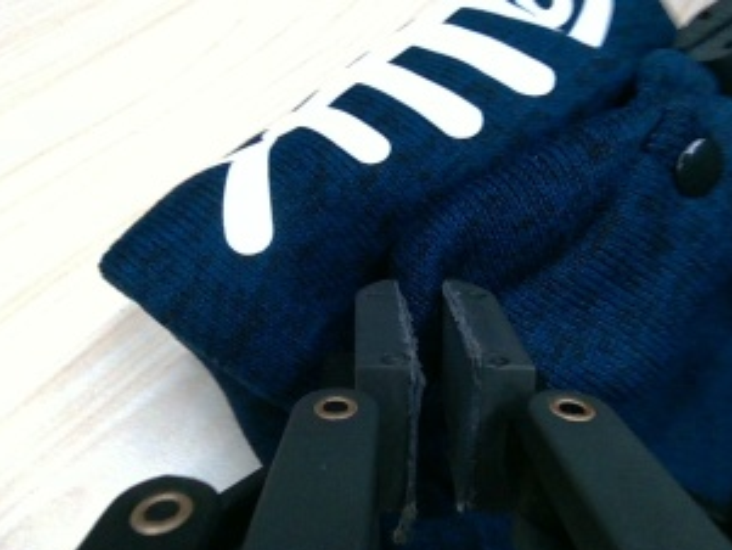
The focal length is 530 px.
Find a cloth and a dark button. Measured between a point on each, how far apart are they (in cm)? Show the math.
Cloth: at (699, 305), depth: about 11.5 cm
Dark button: at (701, 161), depth: about 11.9 cm
Difference across the image: about 3.3 cm
Depth difference = 11.9 - 11.5 = 0.4 cm
Distance = sqrt(difference across the image^2 + depth difference^2) = sqrt(3.3^2 + 0.4^2) = 3.3 cm
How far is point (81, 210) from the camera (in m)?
0.180
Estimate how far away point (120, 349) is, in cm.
15.4
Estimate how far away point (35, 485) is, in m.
0.135
